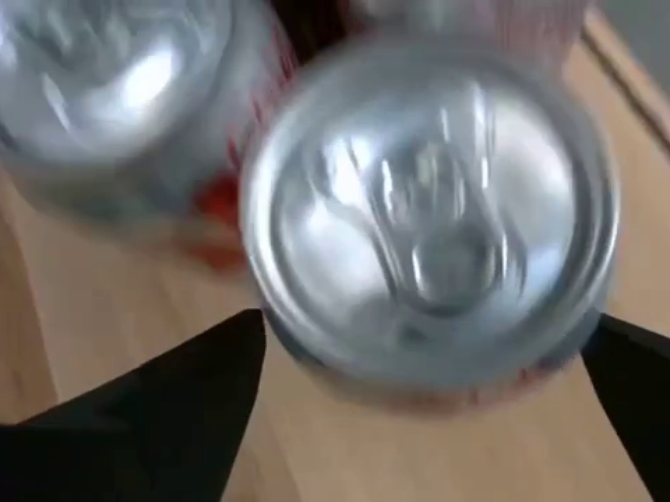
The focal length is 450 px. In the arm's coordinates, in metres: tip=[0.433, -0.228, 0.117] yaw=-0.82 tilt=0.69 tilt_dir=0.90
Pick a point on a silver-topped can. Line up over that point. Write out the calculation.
Silver-topped can: at (427, 222)
Going straight down, the gripper lands at: (434, 328)
Offset right in the image ≈ 0.000 m
Offset up in the image ≈ 0.010 m
Image right, in the arm's axes = (cos(yaw), sin(yaw)) = (cos(-0.82), sin(-0.82)) = (0.682, -0.731)
Image up, in the arm's axes = (-sin(yaw), cos(yaw)) = (0.731, 0.682)
Move = offset right · image right + offset up · image up = 0.000 · (0.682, -0.731) + 0.010 · (0.731, 0.682) = (0.007, 0.007) m
Goal = tip + move = (0.433, -0.228) + (0.007, 0.007) = (0.440, -0.221) m
Length of the move = √(0.007² + 0.007²) = 0.010 m
Lined up before moving (within 0.02 m)? 0.010 < 0.02, so yes
